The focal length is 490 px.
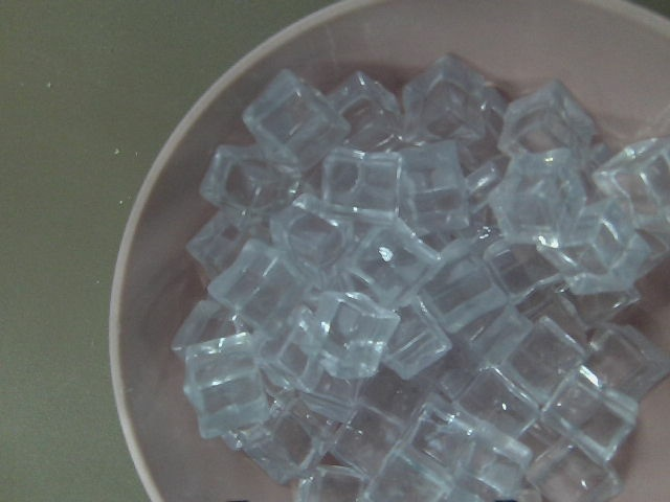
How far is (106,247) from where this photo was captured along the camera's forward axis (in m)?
0.249

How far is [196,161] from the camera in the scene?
0.487 ft

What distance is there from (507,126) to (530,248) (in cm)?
4.2

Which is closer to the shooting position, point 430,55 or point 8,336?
point 430,55

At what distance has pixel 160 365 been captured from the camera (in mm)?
162

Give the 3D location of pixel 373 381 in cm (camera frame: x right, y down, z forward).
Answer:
(1.4, 4.7, 18.0)

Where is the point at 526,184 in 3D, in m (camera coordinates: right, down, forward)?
(0.060, -0.022, 0.153)

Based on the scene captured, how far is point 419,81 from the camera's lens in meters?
0.162

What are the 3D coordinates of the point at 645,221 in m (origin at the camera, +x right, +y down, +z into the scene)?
(0.096, -0.010, 0.150)

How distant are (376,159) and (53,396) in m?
0.220

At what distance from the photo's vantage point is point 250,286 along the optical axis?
0.162 metres

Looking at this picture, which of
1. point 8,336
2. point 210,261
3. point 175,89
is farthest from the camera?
point 8,336

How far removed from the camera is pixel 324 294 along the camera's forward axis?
164 millimetres

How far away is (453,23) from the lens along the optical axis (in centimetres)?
14.0

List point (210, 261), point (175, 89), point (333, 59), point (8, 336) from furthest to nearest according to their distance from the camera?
point (8, 336), point (175, 89), point (210, 261), point (333, 59)

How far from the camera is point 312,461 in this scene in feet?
0.582

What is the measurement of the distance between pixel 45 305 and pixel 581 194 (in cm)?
25.6

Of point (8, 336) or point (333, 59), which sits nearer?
point (333, 59)

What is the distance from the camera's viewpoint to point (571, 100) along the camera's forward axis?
15.8cm

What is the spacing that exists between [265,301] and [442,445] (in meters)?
0.085

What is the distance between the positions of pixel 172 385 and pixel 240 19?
17.0 centimetres

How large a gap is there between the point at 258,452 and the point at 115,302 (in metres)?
0.077
